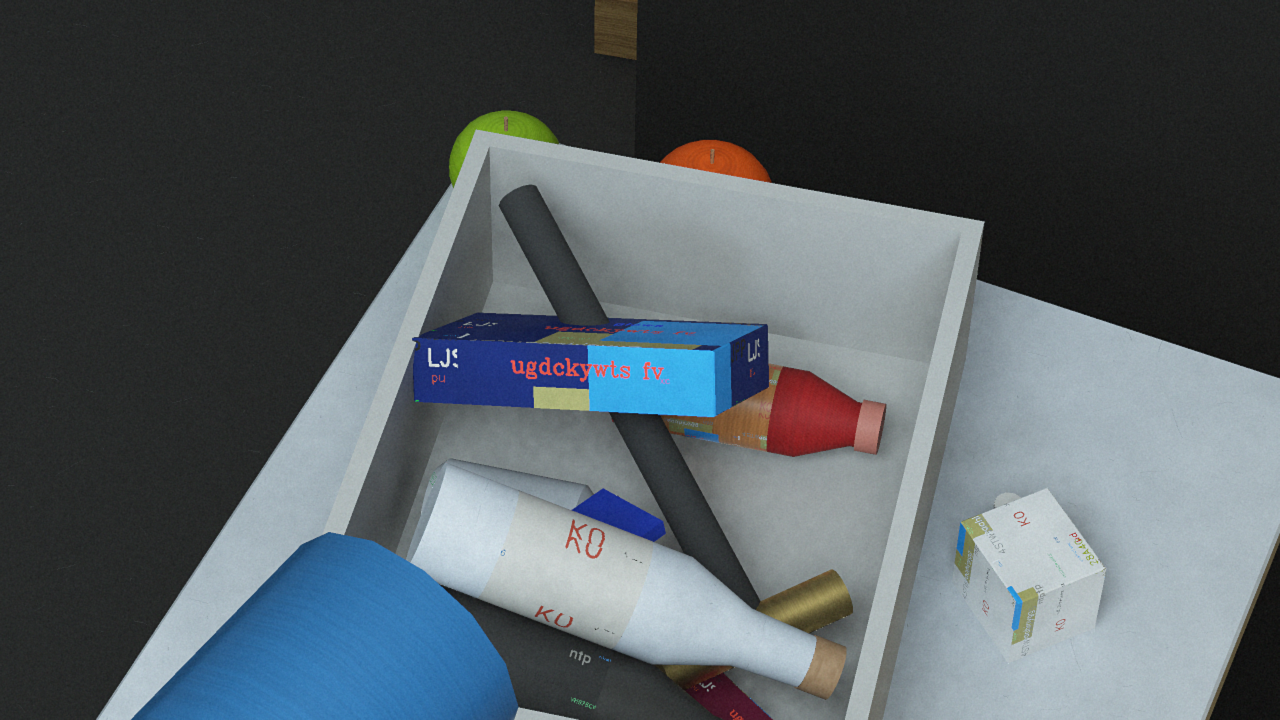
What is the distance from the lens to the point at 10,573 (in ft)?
10.04

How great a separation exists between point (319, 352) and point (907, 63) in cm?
105.9

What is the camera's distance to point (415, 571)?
4.033ft

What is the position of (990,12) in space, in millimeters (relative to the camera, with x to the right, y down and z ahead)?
(234, -232, 2255)

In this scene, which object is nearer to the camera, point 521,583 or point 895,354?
point 521,583

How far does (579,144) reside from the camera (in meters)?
3.42

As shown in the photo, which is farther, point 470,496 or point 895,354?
point 895,354

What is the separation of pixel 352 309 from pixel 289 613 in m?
2.06

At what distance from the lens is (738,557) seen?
1.91 metres

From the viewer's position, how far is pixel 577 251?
2.01 meters

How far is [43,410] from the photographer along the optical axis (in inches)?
125.39

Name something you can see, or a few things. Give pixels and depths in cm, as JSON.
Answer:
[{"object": "bottle", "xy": [605, 584], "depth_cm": 172.6}]

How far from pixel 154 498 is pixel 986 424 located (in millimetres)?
1314

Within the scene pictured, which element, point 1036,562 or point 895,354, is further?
point 895,354

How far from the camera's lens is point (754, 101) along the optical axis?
241.1 cm

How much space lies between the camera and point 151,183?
133.07 inches

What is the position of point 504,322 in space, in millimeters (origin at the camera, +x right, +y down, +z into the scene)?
(-76, -21, 1899)

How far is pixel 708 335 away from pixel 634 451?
0.255 feet
